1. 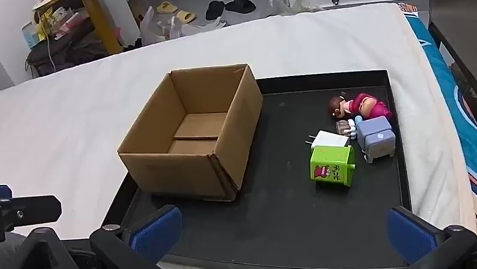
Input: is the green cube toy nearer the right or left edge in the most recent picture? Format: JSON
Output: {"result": "right"}
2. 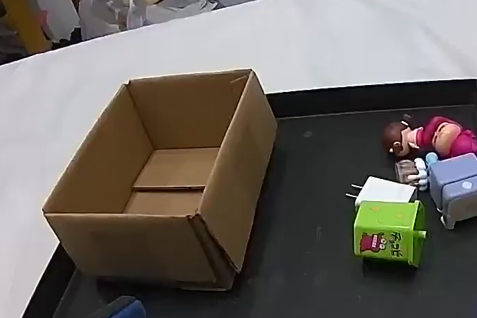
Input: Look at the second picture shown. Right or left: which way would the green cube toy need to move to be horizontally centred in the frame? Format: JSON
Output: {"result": "left"}
